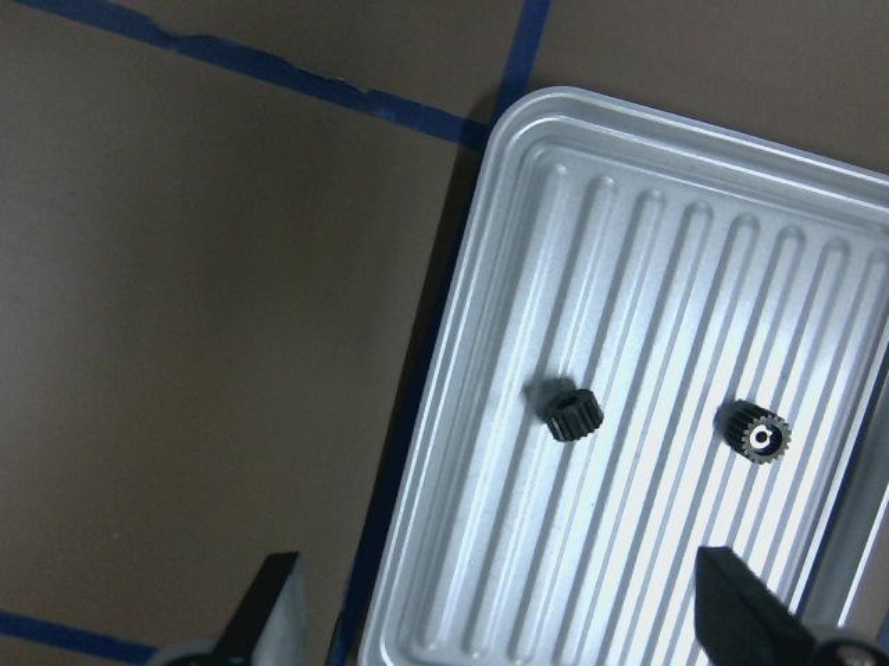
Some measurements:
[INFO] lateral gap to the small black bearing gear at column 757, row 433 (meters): 0.112 to the right
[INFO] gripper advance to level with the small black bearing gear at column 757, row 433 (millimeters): 100
